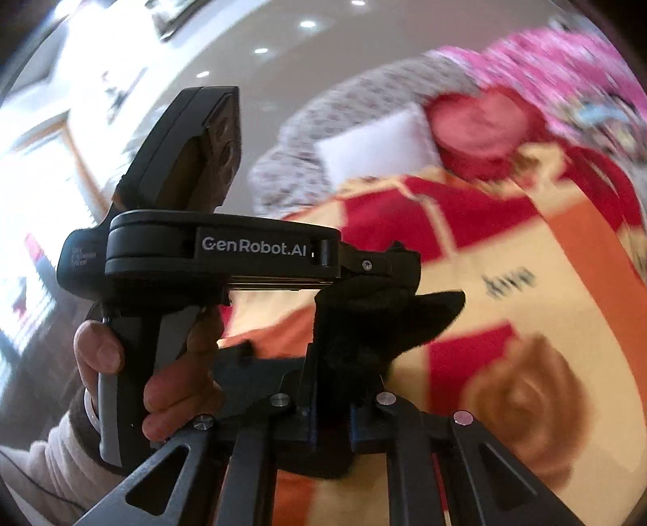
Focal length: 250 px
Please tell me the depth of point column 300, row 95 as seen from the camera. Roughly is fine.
34 inches
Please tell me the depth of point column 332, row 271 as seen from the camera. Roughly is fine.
3 inches
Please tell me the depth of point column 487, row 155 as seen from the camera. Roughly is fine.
21 inches
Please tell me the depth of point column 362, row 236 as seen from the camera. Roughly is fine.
13 inches
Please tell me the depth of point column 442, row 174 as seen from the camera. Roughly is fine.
17 inches
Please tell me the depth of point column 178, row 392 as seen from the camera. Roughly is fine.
4 inches
